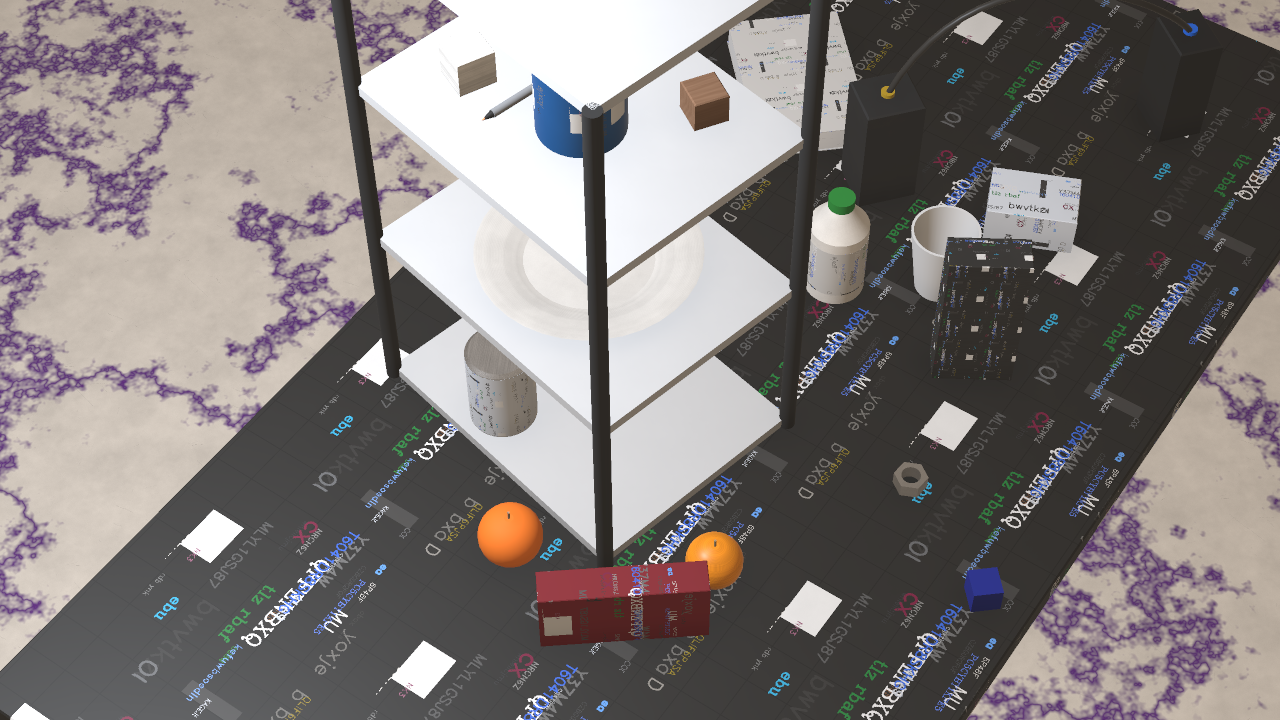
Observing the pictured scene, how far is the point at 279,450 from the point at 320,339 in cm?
105.4

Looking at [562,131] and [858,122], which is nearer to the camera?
[562,131]

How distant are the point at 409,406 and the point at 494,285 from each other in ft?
0.892

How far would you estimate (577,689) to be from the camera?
225.2 cm

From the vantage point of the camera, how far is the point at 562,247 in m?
2.015

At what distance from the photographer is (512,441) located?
7.964 feet

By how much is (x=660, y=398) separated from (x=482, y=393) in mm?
210

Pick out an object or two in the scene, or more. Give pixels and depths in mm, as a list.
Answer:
- cube [983, 589]: 2287 mm
- box [981, 307]: 2394 mm

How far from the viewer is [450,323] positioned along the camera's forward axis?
254.5 cm

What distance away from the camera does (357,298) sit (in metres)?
3.527

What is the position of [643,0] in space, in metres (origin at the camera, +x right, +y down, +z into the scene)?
(0.003, -0.304, 1.893)

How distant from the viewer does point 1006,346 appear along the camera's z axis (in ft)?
8.019

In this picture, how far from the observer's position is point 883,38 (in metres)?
2.828

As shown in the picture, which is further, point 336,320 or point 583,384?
point 336,320

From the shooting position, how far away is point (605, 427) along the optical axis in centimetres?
214.1

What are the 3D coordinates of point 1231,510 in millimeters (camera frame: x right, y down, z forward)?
(865, 220, 3274)

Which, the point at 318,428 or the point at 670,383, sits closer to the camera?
the point at 670,383

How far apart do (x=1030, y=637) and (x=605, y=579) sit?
3.590 feet
